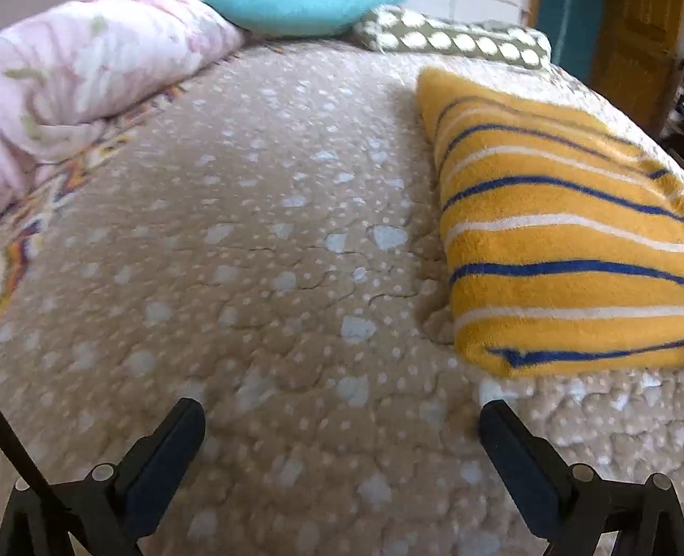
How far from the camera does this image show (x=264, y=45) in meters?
0.672

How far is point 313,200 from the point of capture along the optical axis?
186mm

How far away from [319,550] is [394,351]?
7.8cm

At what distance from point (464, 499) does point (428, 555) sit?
22mm

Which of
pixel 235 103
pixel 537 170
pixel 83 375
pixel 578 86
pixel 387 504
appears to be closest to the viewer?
pixel 387 504

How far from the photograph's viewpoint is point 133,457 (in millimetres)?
63

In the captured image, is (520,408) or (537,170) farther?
(537,170)

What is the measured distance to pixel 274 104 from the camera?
303 mm

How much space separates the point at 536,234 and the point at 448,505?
104 mm

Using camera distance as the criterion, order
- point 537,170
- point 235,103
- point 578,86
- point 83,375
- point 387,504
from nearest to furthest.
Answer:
point 387,504
point 83,375
point 537,170
point 235,103
point 578,86

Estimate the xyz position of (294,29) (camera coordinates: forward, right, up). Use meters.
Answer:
(0.556, -0.101, 0.544)

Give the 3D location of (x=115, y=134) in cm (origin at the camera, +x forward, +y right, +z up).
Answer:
(32.5, -29.4, 19.7)

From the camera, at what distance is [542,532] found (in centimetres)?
5.0

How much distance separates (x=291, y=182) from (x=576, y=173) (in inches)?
6.44

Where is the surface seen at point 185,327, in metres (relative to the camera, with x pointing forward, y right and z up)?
(0.129, -0.067, -0.020)

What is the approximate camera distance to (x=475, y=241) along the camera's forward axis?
4.72 inches

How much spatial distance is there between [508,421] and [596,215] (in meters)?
0.098

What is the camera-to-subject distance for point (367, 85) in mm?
344

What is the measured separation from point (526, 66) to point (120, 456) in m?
0.822

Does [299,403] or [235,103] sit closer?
[299,403]

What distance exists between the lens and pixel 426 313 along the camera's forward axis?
13.4cm

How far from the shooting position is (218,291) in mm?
142

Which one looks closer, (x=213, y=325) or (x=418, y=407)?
(x=418, y=407)
